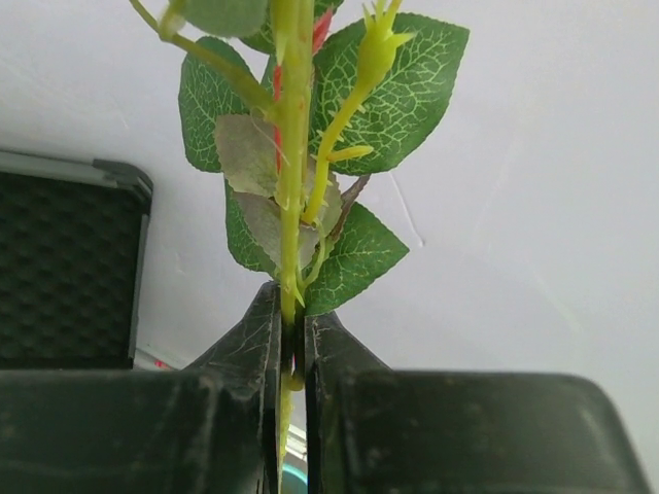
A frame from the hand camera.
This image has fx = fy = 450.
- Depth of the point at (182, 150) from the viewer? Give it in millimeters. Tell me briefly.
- The z-distance from the camera to the point at (182, 150) is 336 millimeters.
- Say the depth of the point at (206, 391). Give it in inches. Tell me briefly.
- The depth of the point at (206, 391) is 1.3 inches.
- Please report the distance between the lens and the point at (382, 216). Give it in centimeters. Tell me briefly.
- The depth of the point at (382, 216) is 31.8 centimeters.
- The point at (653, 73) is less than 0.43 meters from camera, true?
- Yes
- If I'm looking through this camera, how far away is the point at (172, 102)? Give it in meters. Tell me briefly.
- In camera coordinates, the point at (172, 102) has a depth of 0.312 meters.
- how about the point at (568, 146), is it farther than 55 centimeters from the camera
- No
